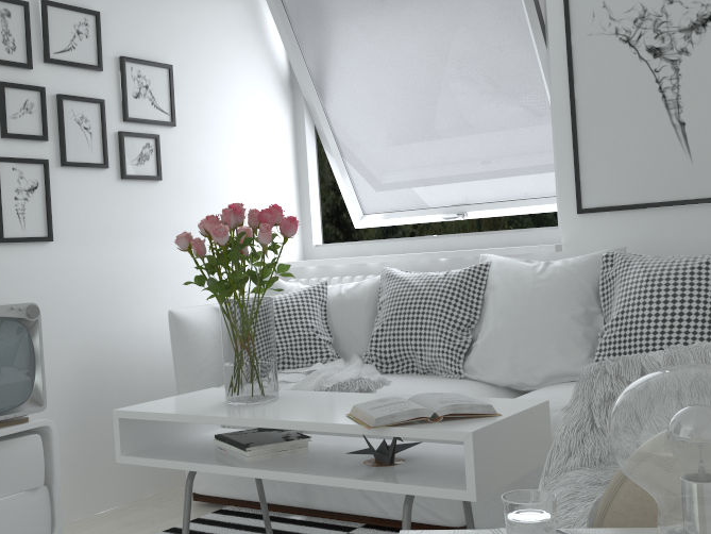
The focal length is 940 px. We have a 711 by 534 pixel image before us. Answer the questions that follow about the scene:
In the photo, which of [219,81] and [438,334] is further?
[219,81]

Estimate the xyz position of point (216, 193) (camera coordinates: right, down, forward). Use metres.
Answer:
(-0.63, -0.34, 4.26)

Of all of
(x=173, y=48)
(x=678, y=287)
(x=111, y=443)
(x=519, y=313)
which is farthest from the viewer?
(x=173, y=48)

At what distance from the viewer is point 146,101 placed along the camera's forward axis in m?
3.91

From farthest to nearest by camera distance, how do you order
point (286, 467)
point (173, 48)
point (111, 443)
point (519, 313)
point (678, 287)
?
point (173, 48)
point (111, 443)
point (519, 313)
point (678, 287)
point (286, 467)

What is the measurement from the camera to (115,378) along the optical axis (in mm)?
3717

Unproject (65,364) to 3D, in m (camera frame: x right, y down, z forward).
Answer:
(-1.09, 0.37, 3.52)

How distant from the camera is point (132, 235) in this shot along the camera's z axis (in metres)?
3.83

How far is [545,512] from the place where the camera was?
115 cm

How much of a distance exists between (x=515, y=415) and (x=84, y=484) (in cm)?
193

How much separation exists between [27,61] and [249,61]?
51.2 inches

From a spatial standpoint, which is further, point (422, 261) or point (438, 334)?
point (422, 261)

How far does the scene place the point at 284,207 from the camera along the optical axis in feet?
15.3

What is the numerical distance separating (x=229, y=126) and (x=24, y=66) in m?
1.14

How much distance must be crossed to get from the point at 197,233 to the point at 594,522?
2947 mm

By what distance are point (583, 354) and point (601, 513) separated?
6.10ft

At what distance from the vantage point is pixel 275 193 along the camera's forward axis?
15.2 feet

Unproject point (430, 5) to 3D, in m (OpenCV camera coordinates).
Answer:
(0.33, -1.16, 4.18)

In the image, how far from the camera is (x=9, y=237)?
3327mm

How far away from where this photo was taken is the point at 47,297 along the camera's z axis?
11.4ft

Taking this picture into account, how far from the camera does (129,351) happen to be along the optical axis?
3.78m

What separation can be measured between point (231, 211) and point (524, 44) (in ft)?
6.30

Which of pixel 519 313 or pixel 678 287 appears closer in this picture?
pixel 678 287
